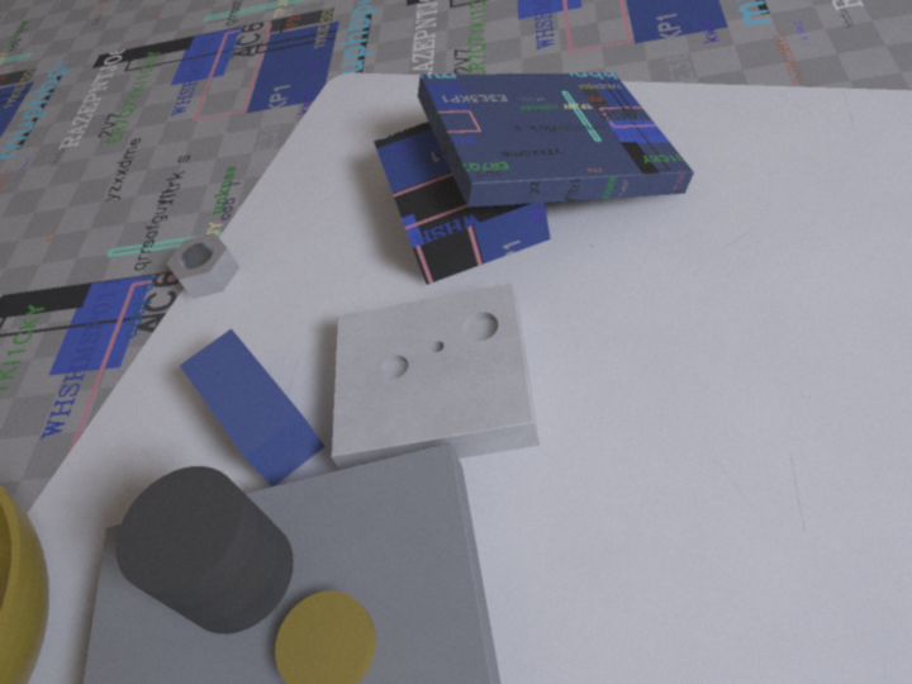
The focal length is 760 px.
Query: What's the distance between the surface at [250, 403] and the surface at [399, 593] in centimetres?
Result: 11
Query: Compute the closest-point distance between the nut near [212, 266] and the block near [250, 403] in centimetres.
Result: 6
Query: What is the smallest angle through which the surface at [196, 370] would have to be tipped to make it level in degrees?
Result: 0
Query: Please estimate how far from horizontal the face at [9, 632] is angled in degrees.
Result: 86
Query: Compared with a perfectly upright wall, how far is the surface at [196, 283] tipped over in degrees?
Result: 1
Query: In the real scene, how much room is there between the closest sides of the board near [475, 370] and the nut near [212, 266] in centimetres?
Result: 9
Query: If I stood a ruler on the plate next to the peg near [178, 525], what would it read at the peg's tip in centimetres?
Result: 5
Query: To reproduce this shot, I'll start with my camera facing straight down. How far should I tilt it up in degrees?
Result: 39
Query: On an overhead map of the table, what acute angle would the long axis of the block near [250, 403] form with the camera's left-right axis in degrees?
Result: 51
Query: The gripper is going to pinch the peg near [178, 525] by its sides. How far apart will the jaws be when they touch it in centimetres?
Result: 5
